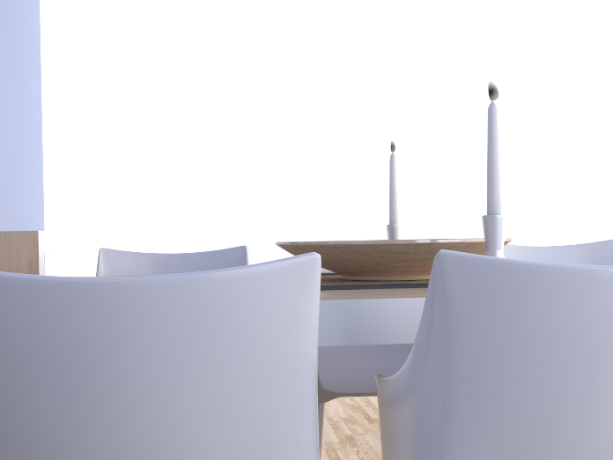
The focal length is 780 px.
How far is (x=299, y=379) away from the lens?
90 centimetres

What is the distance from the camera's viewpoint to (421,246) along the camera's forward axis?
142 centimetres

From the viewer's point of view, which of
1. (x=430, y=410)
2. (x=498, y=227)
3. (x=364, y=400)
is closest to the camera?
(x=430, y=410)

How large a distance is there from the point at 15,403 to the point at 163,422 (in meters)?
0.16

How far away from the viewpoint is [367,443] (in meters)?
3.05

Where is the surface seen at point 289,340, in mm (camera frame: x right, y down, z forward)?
(-19, 126, 884)

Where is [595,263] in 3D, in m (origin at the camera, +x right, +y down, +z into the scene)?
(0.92, 0.11, 2.49)

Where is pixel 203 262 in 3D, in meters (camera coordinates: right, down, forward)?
(-0.31, 0.10, 2.38)

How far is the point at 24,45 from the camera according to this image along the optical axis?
12.2ft

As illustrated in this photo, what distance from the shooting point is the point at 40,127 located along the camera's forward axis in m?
4.03

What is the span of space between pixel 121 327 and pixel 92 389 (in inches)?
3.0

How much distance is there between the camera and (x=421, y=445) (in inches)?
38.4

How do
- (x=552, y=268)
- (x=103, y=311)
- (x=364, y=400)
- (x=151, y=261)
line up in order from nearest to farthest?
(x=103, y=311) < (x=552, y=268) < (x=151, y=261) < (x=364, y=400)

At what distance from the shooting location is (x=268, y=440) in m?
0.89

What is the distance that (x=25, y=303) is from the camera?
812 millimetres

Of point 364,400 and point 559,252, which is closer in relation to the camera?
point 559,252

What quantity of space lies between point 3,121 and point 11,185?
0.93 feet

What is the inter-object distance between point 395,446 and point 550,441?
10.1 inches

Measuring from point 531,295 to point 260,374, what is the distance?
32 cm

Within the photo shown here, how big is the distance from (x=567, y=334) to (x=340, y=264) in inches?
27.2

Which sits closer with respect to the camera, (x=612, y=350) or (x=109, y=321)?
(x=109, y=321)

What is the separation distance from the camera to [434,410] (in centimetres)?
95

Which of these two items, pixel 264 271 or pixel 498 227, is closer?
pixel 264 271
